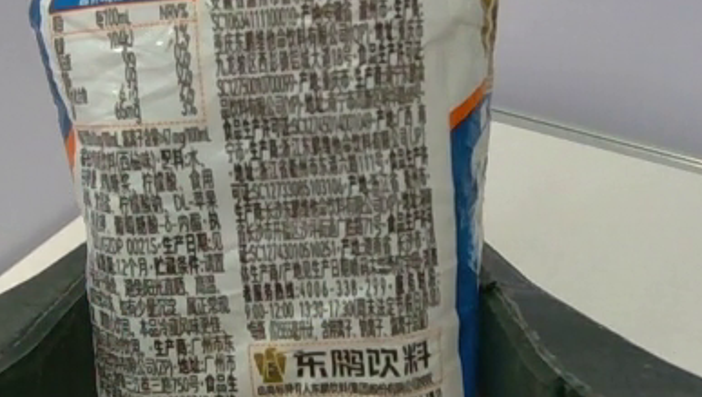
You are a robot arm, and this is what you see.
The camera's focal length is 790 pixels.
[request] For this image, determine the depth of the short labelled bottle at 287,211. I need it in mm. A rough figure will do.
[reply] 86
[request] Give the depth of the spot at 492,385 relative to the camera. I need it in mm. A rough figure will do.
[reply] 101
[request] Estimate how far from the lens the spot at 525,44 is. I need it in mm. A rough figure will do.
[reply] 907
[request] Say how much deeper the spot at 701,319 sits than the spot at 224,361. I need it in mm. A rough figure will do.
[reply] 563
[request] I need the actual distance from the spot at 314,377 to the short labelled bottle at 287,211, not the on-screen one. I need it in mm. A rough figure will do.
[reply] 19
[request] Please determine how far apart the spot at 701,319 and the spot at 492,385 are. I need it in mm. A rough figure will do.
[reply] 618
